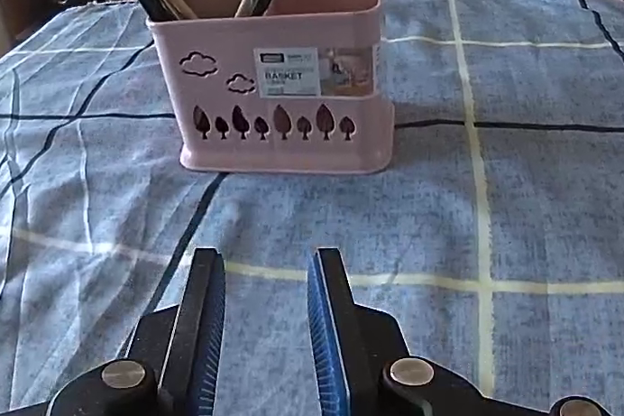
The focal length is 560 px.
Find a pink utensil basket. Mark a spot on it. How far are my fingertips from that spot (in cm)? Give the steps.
Where the fingertips would meet: pixel (266, 281), depth ≈ 12.9 cm
Pink utensil basket: pixel (282, 89), depth ≈ 34.2 cm
Ahead = object depth - fingertip depth = 34.2 - 12.9 = 21.3 cm
Right of the fingertips ≈ 1.2 cm
Down from the fingertips ≈ -6.0 cm
Straight-line distance = √(ahead² + right² + down²) = √(21.3² + 1.2² + (-6.0)²) = 22.2 cm
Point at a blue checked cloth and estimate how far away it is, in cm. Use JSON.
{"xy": [568, 224], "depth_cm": 27.4}
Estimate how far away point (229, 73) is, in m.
0.345
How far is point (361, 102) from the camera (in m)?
0.335
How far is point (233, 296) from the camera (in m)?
0.279
